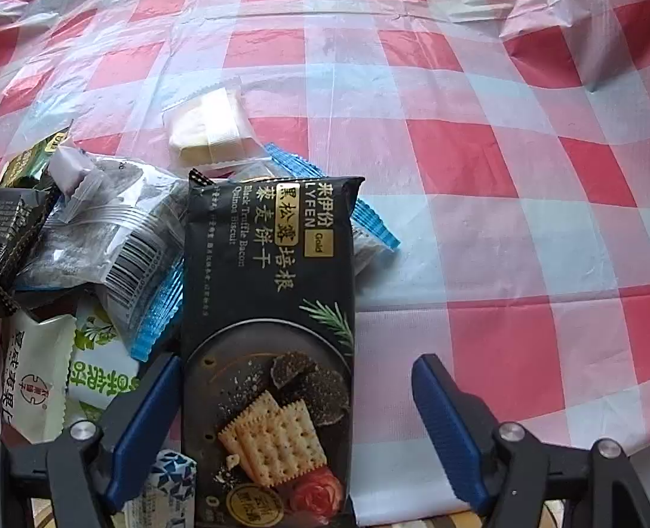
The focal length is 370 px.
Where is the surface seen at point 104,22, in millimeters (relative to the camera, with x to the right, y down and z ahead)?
(-212, -240, 257)

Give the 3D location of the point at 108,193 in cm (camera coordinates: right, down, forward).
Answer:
(-8.4, -2.8, 12.5)

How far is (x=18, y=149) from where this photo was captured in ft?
0.609

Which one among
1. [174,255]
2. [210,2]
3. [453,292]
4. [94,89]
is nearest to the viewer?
[174,255]

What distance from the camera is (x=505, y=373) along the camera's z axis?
13.8 centimetres

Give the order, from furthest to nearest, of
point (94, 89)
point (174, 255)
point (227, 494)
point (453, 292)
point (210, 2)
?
1. point (210, 2)
2. point (94, 89)
3. point (453, 292)
4. point (174, 255)
5. point (227, 494)

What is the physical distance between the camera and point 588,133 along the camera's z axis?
8.17 inches

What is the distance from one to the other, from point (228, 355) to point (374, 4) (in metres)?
0.300

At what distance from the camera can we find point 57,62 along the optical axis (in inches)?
9.16

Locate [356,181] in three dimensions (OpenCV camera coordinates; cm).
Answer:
(1.1, -2.8, 12.2)

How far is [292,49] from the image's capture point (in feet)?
0.739

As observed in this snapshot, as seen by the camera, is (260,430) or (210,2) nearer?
(260,430)

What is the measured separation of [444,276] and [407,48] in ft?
0.589

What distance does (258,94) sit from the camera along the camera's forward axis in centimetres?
20.3

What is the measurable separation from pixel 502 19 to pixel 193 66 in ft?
0.853

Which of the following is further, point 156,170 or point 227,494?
point 156,170

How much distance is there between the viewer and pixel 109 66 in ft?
0.729

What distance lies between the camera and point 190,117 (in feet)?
0.546

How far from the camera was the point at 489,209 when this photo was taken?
0.172m

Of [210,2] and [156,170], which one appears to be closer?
[156,170]

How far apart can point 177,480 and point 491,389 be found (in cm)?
12.2

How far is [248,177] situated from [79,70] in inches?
8.64

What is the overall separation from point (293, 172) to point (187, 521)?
0.147m
